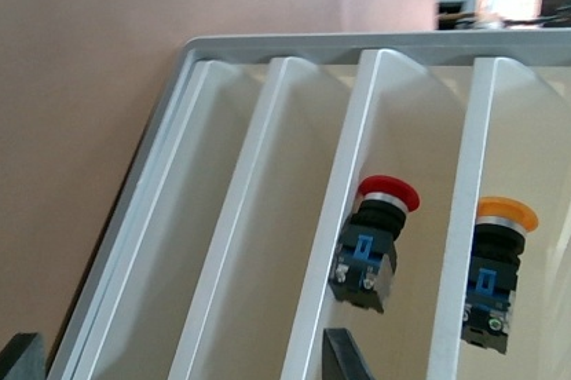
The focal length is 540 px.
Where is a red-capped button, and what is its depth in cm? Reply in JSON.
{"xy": [370, 237], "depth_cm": 31.0}
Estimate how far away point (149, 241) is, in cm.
35.6
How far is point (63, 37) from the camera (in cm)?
31.0
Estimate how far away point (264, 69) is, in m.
0.389
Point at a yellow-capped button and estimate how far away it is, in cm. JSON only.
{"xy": [491, 270], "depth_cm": 28.0}
